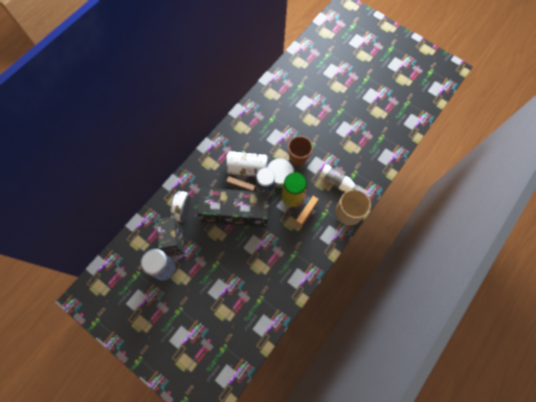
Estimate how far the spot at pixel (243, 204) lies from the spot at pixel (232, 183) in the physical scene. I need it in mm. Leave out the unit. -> 100
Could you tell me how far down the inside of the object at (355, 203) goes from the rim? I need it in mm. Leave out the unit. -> 79
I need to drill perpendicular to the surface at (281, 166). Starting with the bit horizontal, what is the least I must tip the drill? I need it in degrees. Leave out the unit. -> 90
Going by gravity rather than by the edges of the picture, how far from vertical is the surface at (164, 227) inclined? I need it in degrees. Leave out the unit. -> 90
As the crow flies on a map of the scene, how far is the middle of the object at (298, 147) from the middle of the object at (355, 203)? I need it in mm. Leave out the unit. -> 236
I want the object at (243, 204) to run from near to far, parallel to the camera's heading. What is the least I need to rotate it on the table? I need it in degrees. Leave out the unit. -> 88
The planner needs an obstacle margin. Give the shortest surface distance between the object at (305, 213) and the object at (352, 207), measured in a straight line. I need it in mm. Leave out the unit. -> 60
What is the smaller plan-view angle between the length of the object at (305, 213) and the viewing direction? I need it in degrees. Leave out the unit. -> 32
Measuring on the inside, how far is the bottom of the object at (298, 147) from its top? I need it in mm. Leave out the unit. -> 67
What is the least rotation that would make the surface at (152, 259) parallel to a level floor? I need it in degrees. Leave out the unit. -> 0
